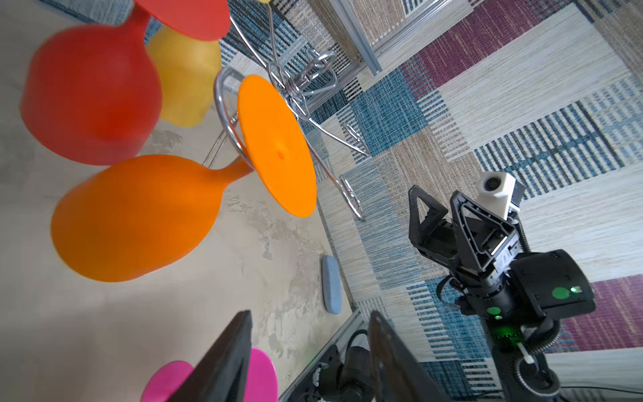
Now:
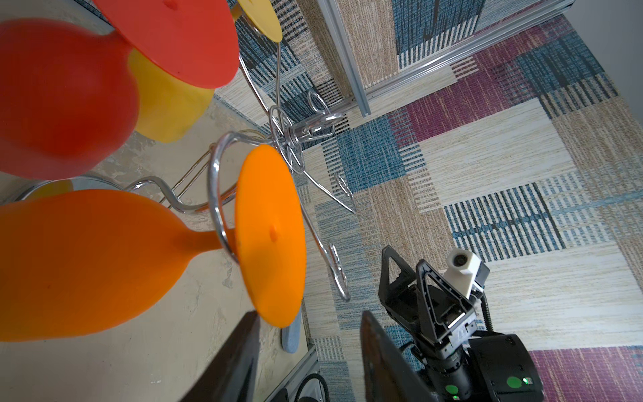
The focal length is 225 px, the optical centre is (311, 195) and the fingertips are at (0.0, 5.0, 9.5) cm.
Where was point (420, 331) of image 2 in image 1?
[461, 264]
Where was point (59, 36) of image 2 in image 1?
[90, 32]
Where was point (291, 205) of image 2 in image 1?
[292, 131]
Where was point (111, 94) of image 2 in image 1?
[138, 76]
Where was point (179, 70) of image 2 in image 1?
[180, 26]
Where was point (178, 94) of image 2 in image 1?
[192, 78]
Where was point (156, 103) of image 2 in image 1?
[176, 91]
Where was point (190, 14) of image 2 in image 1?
out of view
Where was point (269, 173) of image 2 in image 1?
[267, 100]
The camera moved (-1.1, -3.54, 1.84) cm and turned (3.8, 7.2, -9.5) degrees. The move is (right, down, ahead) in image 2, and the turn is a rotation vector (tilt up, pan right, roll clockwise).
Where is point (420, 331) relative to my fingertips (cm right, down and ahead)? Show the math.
Match in image 1: (461, 264)
Lens distortion: small, but non-square pixels can throw off triangulation
Estimated depth ≈ 28.5 cm
Right of the camera ≈ 14.0 cm
Down from the camera ≈ 16.2 cm
From the fingertips = (right, down, depth) - fingertips = (14.0, 16.2, 28.5) - (0.0, 5.0, 9.5) = (14.0, 11.2, 19.0) cm
Between the fingers? no
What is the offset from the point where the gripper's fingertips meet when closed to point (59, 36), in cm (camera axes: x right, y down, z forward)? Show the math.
Match in image 1: (90, 32)
Lens distortion: small
Corrected for the turn = (90, 32) rotated by (-3.8, -7.2, 9.5) degrees = (75, -5)
Disparity in y = -5 - 36 = -41 px
Pixels from centre = -5 - 195 = -200 px
Depth = (focal length * move down - pixels from centre * move ahead) / disparity = (225 * (-3.54) - (-200) * 1.84) / (-41) = (-796.5 - (-368)) / (-41) = -428.5 / (-41) = 10.5 cm
Right of the camera ≈ -11.8 cm
Down from the camera ≈ -7.0 cm
From the fingertips = (right, down, depth) - fingertips = (-11.8, -7.0, 10.5) - (0.0, 5.0, 9.5) = (-11.8, -12.0, 1.0) cm
Between the fingers? no
